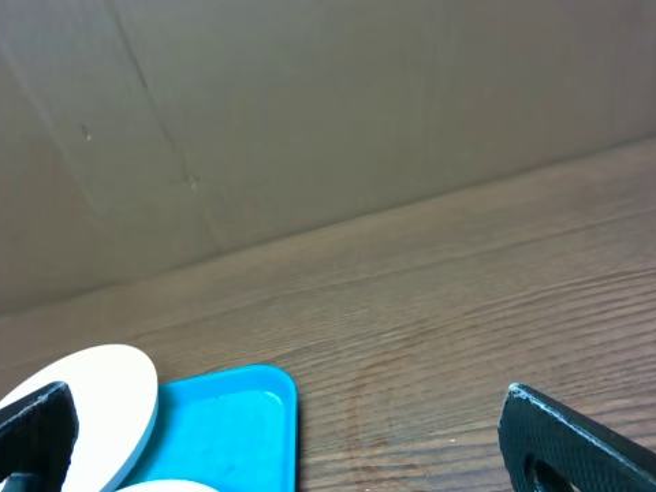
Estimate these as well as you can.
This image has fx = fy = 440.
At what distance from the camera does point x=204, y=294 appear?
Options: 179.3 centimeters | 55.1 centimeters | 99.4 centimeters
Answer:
55.1 centimeters
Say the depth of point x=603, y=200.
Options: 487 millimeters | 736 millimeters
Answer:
487 millimeters
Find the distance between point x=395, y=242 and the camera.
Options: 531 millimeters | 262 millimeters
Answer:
531 millimeters
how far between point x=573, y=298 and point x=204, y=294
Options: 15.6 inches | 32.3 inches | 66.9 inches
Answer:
15.6 inches
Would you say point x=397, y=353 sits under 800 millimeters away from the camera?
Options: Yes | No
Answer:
Yes
